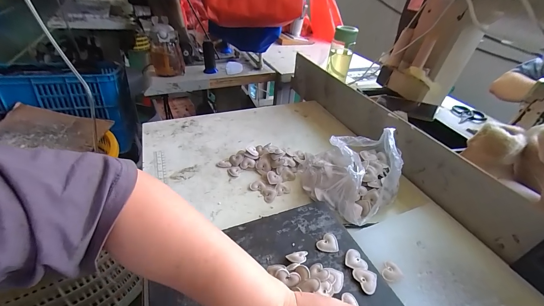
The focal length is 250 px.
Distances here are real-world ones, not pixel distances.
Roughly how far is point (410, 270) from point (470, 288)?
0.08m

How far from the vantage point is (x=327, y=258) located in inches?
14.62

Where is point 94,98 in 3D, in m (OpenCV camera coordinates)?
(-0.694, -0.212, 0.987)

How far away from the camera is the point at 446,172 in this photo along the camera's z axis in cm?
48.6

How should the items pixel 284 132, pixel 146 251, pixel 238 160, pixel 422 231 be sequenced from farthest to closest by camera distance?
pixel 284 132 → pixel 238 160 → pixel 422 231 → pixel 146 251

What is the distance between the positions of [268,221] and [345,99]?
0.46 metres

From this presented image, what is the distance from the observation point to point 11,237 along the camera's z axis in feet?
0.56

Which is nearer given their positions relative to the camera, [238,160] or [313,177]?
[313,177]

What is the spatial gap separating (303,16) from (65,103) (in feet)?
4.01

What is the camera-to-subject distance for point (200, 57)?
1212 millimetres

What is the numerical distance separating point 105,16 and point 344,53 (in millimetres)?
1880

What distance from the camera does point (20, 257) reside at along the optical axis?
184 mm

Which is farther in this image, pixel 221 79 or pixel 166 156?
pixel 221 79

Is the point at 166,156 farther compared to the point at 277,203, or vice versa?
the point at 166,156

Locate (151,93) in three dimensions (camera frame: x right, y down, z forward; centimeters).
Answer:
(-45.4, -22.5, 94.9)

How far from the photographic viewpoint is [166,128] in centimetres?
67.4

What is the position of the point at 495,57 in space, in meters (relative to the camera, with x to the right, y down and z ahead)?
(1.210, -0.515, 1.363)

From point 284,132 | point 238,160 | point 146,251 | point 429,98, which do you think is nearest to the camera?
point 146,251

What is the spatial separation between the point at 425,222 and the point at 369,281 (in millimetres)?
172

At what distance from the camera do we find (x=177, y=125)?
691 mm

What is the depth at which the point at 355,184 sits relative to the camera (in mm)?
383

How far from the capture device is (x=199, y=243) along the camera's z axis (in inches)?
9.30

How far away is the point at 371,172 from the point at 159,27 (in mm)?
894
